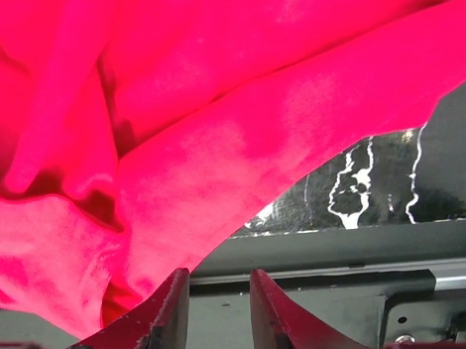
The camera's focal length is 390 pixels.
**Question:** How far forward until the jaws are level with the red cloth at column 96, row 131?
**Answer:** About 80 mm.

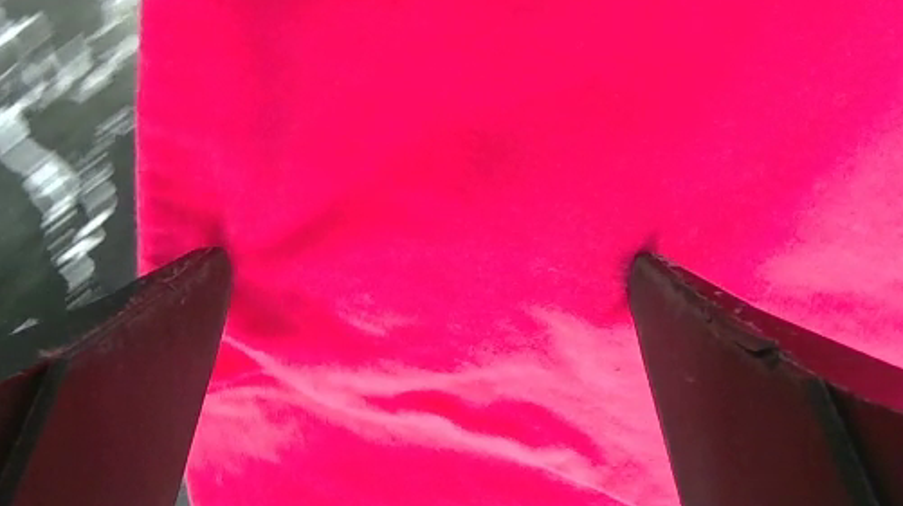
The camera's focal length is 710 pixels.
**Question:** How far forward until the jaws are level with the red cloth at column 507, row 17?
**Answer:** About 19 mm.

